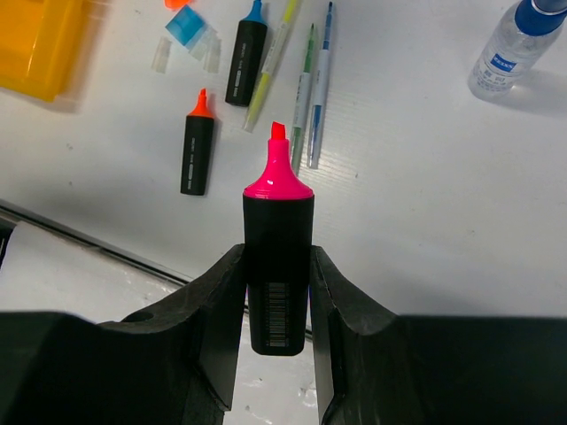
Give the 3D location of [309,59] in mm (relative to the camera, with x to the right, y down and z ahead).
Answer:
(16, -131, 302)

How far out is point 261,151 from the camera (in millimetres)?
317

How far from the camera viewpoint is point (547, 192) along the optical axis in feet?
0.843

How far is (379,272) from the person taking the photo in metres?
0.287

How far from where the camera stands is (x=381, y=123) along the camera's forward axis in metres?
0.290

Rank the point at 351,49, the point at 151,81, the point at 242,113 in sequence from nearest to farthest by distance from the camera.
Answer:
the point at 351,49 < the point at 242,113 < the point at 151,81

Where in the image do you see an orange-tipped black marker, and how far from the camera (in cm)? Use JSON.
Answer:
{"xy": [197, 150], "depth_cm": 32.0}

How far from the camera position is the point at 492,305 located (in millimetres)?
265

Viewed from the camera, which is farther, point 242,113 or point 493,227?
point 242,113

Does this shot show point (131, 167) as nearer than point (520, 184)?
No

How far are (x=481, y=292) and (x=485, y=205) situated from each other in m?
0.067

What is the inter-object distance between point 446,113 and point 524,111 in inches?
2.19

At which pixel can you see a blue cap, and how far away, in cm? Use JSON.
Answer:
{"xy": [538, 18], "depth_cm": 17.4}

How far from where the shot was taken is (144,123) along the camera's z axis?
35.0cm

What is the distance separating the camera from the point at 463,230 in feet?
0.890

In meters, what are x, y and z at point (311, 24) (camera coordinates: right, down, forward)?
(0.018, -0.163, 0.303)

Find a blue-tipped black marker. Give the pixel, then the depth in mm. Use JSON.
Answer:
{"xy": [246, 57], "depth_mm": 308}

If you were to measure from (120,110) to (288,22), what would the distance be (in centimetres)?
19.3

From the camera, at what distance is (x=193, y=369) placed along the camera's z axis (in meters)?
0.057

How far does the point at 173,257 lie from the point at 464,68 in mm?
306
